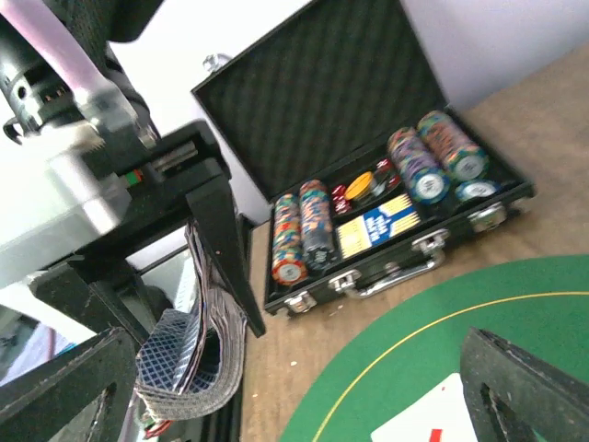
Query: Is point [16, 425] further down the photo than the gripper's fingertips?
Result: Yes
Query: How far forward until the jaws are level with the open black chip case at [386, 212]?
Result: Roughly 308mm
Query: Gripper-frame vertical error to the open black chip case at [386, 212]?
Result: 94mm down
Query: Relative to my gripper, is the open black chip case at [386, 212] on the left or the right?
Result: Right
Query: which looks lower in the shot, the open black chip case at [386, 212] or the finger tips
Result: The finger tips
